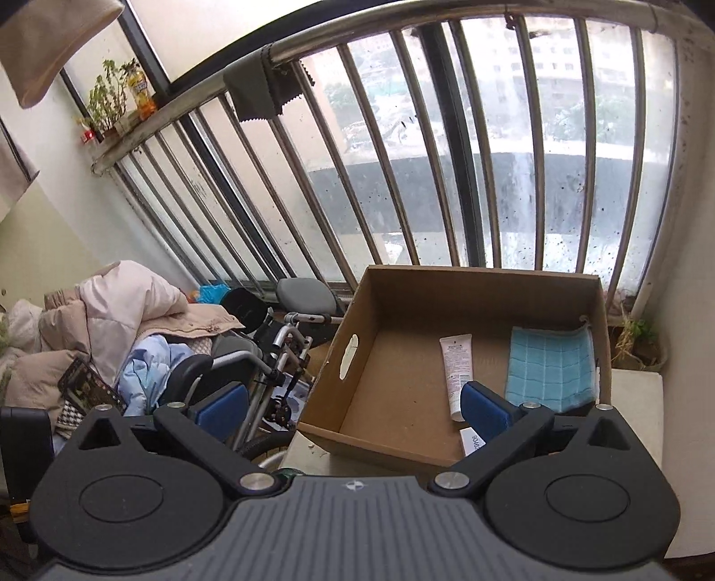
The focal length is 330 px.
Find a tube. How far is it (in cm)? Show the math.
Location: (457, 362)
Opposite edges: (445, 379), (473, 378)
Apparent size = sqrt((473 - 445)^2 + (379 - 378)^2) = 28 px
Physical size ≈ 3.9 cm
Distance = focal length * physical size / apparent size = 330 * 3.9 / 28 = 46.0 cm
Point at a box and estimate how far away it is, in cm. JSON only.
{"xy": [402, 384], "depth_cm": 49.9}
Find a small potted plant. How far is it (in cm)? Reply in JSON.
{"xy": [639, 339], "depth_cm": 71.5}
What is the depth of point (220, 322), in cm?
84.6
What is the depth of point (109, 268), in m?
0.563
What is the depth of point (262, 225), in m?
1.063
